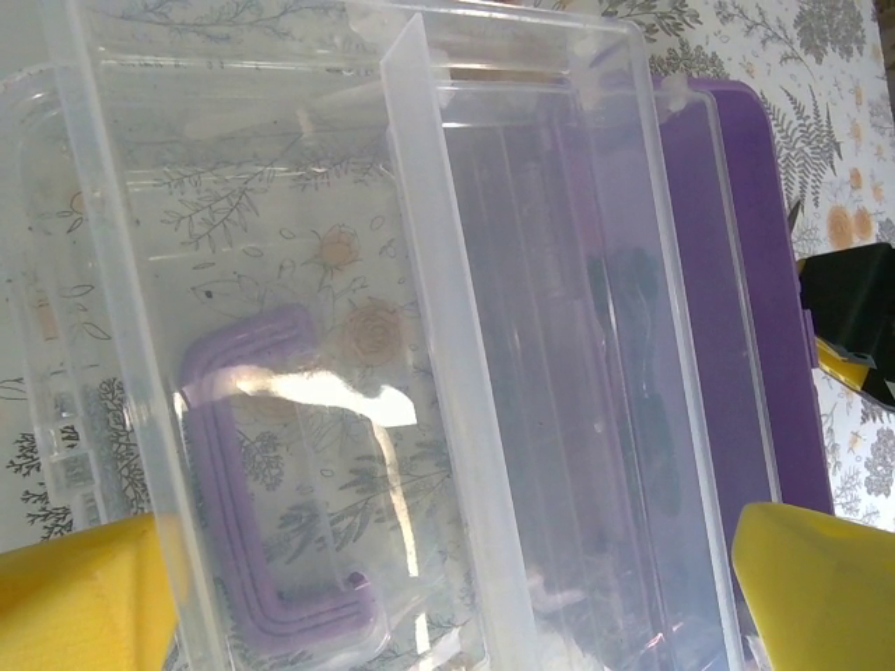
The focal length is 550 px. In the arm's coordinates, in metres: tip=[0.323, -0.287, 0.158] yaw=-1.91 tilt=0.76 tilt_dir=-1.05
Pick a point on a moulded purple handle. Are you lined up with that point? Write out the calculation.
Moulded purple handle: pixel (238, 462)
Spot straight below the gripper: (274, 457)
Error right in the picture ~ -0.013 m
Error up in the picture ~ -0.001 m
Picture right, in the arm's axes = (cos(yaw), sin(yaw)) = (cos(-1.91), sin(-1.91)) = (-0.333, -0.943)
Picture up, in the arm's axes = (-sin(yaw), cos(yaw)) = (0.943, -0.333)
Move = error right * picture right + error up * picture up = -0.013 * (-0.333, -0.943) + (-0.001) * (0.943, -0.333) = (0.003, 0.013) m
Goal = tip + move = (0.323, -0.287) + (0.003, 0.013) = (0.326, -0.274) m
Length of the move = sqrt(0.003**2 + 0.013**2) = 0.013 m
Lined up (within 0.02 m)? 0.013 < 0.02, so yes
